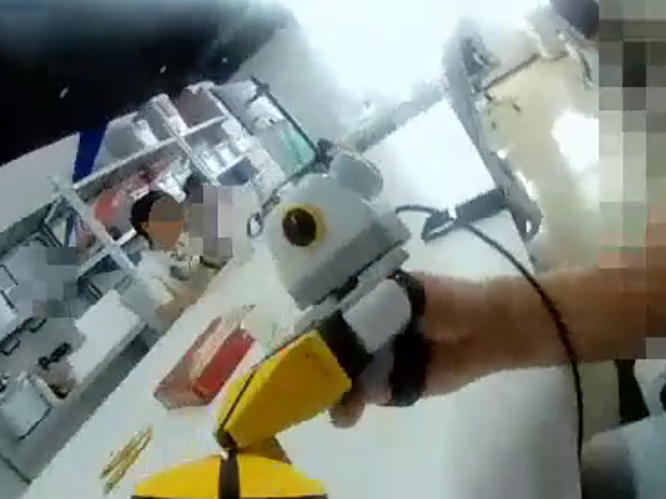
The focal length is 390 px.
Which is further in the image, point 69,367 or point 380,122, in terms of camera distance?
point 380,122

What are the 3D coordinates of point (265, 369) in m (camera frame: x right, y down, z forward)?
(-0.023, 0.042, 0.130)

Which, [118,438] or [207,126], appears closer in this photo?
[118,438]

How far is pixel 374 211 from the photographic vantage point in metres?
0.22

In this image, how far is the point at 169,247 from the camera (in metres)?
1.53

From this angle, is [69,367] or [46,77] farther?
[46,77]

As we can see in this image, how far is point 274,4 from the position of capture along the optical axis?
441.6 centimetres

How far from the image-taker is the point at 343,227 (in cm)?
22.2

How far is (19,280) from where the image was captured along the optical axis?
2.15 metres

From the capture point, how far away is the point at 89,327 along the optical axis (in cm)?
203.2

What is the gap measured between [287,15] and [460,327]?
5.34m

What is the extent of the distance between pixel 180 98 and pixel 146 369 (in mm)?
4176

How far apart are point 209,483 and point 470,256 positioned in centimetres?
48.9

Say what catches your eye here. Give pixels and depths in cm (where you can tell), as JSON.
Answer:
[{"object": "white table", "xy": [470, 494], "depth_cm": 22.5}, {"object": "yellow-and-black coffee pouch", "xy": [249, 449]}]

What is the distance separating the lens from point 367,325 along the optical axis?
157 mm

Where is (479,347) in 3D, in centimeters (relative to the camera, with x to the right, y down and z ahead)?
(9.8, 6.0, 23.1)

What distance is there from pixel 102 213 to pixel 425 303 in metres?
3.35

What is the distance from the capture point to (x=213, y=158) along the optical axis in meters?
3.94
